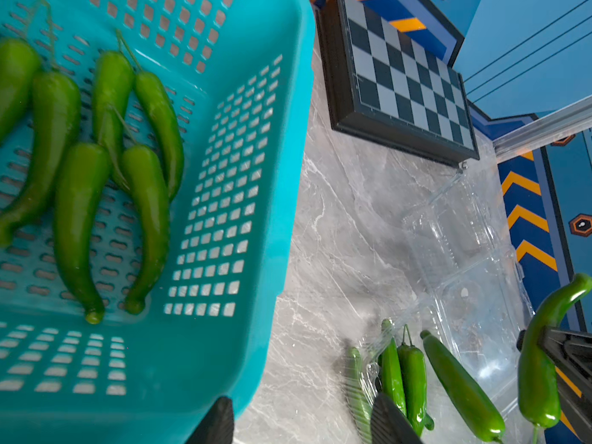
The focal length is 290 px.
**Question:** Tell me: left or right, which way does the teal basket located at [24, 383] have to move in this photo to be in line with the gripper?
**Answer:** right

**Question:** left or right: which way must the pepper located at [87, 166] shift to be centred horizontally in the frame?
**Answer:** right

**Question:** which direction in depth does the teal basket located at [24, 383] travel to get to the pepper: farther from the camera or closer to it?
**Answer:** farther

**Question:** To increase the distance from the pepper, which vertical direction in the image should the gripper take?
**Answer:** down

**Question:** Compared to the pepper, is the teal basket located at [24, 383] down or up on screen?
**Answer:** down

